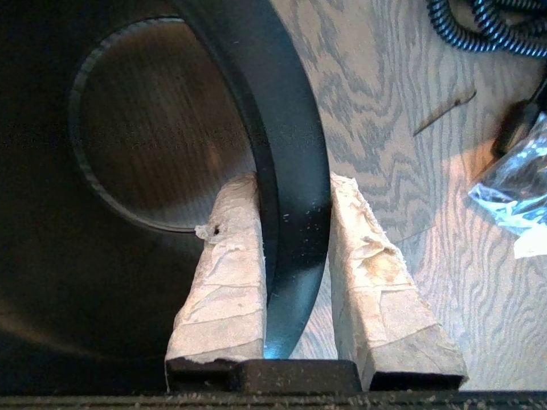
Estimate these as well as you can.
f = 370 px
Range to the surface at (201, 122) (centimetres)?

Maybe 38.9 cm.

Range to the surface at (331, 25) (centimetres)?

Maybe 40.1 cm.

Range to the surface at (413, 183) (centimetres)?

Maybe 46.2 cm.

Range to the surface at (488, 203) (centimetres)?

Maybe 44.3 cm.

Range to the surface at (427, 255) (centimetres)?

Maybe 49.1 cm.

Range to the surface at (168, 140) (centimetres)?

Maybe 38.8 cm.

